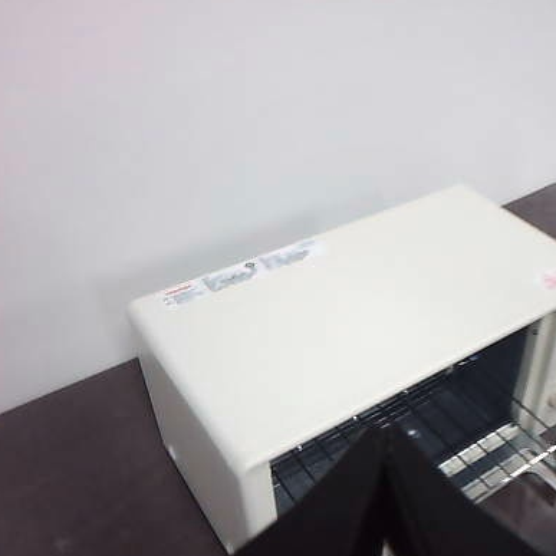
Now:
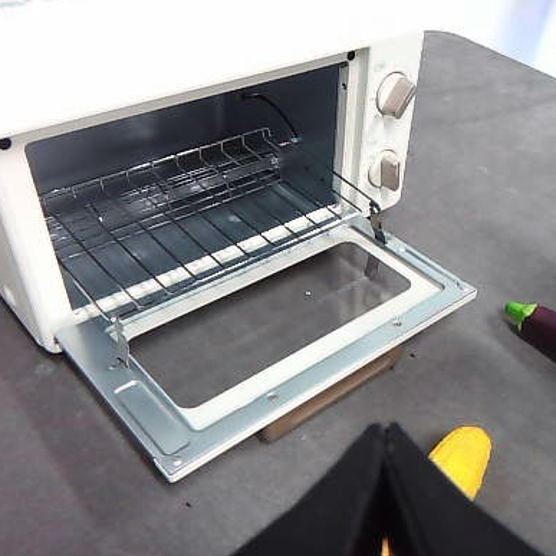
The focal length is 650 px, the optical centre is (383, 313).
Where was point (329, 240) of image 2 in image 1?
[511, 468]
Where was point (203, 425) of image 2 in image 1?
out of view
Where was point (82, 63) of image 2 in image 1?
[313, 360]
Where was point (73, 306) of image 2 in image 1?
out of view
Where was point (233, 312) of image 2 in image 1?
hidden
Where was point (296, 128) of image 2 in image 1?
hidden
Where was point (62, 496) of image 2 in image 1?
out of view
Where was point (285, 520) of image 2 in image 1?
on the gripper
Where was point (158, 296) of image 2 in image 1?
hidden
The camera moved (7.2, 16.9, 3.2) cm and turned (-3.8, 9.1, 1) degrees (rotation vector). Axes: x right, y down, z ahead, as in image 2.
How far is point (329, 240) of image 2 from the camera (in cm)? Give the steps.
Same point in image 1: (511, 468)
Lens distortion: small
Corrected for the turn = (511, 468) rotated by (3.8, -9.1, -1) degrees = (407, 419)
Parallax in y = 419 - 240 = 179 px
Pixels from centre = 419 - 313 = 106 px
Depth = (focal length × move down - pixels from centre × move ahead) / parallax = (650 × 16.9 - 106 × 3.2) / 179 = (10985 - 339.2) / 179 = 10645.8 / 179 = 59.5 cm
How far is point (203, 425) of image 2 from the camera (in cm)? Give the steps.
Same point in image 1: out of view, so can't triangulate
Depth by eye ≈ 42.0 cm
